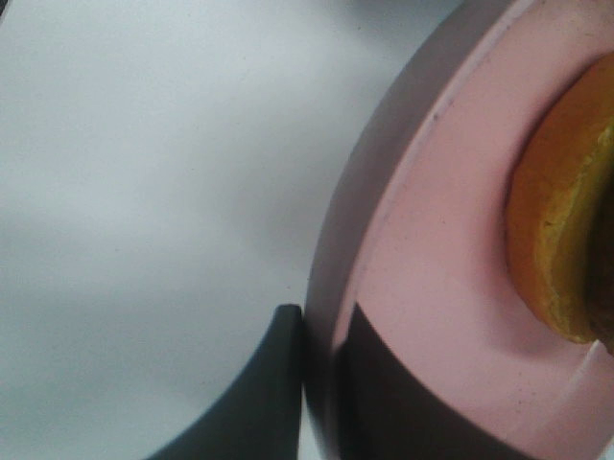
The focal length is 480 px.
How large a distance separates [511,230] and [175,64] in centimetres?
14.2

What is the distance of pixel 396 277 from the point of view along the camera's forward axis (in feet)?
0.447

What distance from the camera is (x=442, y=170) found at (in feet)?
0.436

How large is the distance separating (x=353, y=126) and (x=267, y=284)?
94 millimetres

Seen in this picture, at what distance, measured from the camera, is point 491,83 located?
12.7 cm

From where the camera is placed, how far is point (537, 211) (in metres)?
0.139

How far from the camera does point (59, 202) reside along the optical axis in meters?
0.188

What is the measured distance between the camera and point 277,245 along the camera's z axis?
245mm

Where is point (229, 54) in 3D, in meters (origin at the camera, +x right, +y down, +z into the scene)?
(-0.034, -0.068, 0.206)

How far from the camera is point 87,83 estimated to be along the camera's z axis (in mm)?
183

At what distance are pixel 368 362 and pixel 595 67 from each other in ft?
0.367

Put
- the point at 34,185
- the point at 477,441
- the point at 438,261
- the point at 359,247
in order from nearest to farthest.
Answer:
the point at 477,441 → the point at 359,247 → the point at 438,261 → the point at 34,185

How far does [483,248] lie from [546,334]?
49 millimetres

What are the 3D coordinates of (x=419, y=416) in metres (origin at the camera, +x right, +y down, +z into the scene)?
(0.017, 0.030, 0.072)

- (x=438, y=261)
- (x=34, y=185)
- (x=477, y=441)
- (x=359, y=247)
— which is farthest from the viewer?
(x=34, y=185)

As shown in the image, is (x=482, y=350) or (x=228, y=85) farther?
(x=228, y=85)

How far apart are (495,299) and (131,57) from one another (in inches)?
6.30

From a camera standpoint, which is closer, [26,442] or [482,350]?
[482,350]

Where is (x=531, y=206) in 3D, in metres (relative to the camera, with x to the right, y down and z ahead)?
(0.065, -0.002, 0.141)

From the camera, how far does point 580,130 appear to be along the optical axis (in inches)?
5.22

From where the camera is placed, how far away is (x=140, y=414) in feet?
0.764

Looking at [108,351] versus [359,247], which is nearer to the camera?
[359,247]

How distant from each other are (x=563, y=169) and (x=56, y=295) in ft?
0.624
